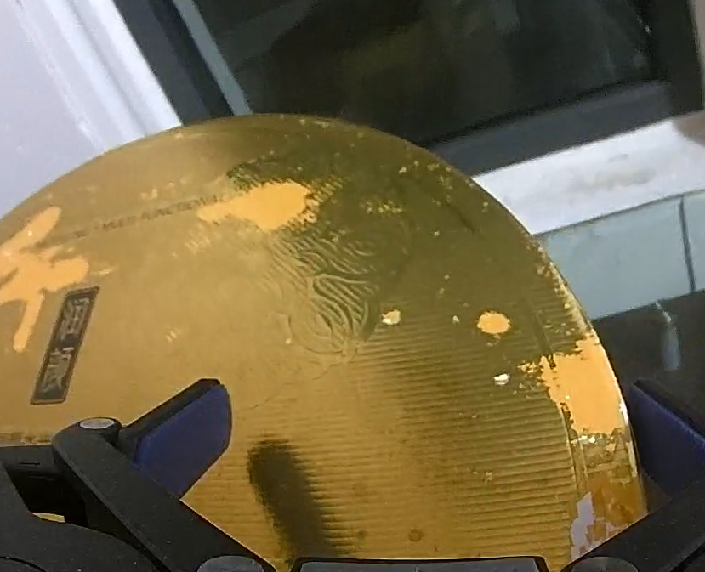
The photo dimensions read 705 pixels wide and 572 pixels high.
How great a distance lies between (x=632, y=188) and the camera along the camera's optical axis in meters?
0.50

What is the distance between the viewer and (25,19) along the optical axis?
1.411 ft

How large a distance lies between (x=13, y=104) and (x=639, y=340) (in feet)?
1.78

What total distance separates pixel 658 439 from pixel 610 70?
50.4 cm

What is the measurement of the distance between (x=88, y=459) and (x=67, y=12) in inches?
19.99

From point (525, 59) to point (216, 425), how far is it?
1.651 ft

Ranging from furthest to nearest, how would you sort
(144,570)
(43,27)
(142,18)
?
(142,18) → (43,27) → (144,570)

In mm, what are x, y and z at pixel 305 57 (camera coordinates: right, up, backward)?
(-47, 212, -565)

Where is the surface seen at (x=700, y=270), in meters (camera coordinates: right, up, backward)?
(0.264, 0.009, -0.433)

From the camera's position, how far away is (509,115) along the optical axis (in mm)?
570

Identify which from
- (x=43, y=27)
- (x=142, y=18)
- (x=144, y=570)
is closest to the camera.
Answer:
(x=144, y=570)

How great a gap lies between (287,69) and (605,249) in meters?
0.33

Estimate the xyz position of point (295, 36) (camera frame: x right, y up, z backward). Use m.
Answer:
(-0.056, 0.228, -0.552)

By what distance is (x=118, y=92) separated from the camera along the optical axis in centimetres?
52.9

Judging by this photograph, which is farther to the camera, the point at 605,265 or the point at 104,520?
the point at 605,265

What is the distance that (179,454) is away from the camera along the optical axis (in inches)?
4.34

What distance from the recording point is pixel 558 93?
1.795 ft

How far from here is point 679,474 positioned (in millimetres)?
96

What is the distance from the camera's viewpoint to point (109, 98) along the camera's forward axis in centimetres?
51.0

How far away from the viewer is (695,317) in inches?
16.10

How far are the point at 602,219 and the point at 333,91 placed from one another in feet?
0.91
